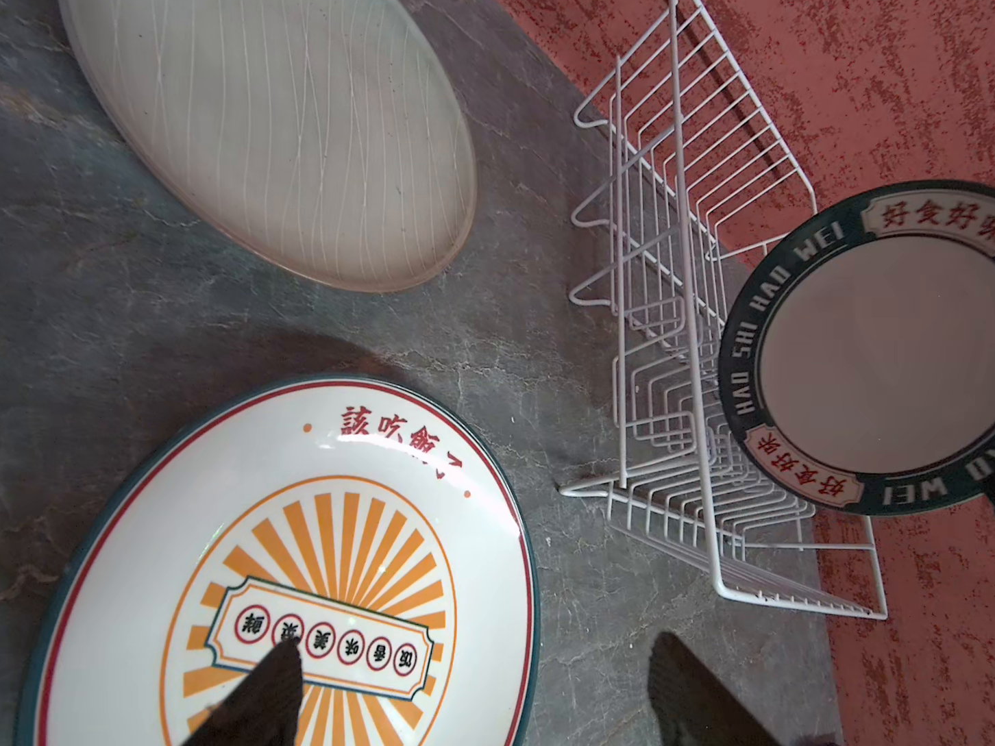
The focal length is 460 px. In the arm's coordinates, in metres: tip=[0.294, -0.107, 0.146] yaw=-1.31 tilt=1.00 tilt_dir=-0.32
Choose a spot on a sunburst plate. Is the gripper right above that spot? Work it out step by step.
Sunburst plate: at (286, 596)
Where the gripper would land: (275, 611)
Offset right in the image: about 0.003 m
Offset up in the image: about 0.005 m
Image right, in the arm's axes = (cos(yaw), sin(yaw)) = (cos(-1.31), sin(-1.31)) = (0.258, -0.966)
Image up, in the arm's axes = (-sin(yaw), cos(yaw)) = (0.966, 0.258)
Move = offset right * image right + offset up * image up = 0.003 * (0.258, -0.966) + 0.005 * (0.966, 0.258) = (0.006, -0.002) m
Goal = tip + move = (0.294, -0.107) + (0.006, -0.002) = (0.300, -0.109) m
Distance to move = sqrt(0.006^2 + (-0.002)^2) = 0.006 m
Lined up (within 0.02 m)? 0.006 < 0.02, so yes
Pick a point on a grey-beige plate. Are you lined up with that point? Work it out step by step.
Grey-beige plate: at (281, 133)
Where the gripper would land: (275, 611)
Offset right in the image: about -0.024 m
Offset up in the image: about 0.209 m
Image right, in the arm's axes = (cos(yaw), sin(yaw)) = (cos(-1.31), sin(-1.31)) = (0.258, -0.966)
Image up, in the arm's axes = (-sin(yaw), cos(yaw)) = (0.966, 0.258)
Move = offset right * image right + offset up * image up = -0.024 * (0.258, -0.966) + 0.209 * (0.966, 0.258) = (0.196, 0.077) m
Goal = tip + move = (0.294, -0.107) + (0.196, 0.077) = (0.490, -0.030) m
Distance to move = sqrt(0.196^2 + 0.077^2) = 0.211 m
Lined up (within 0.02 m)? 0.211 >= 0.02, so no
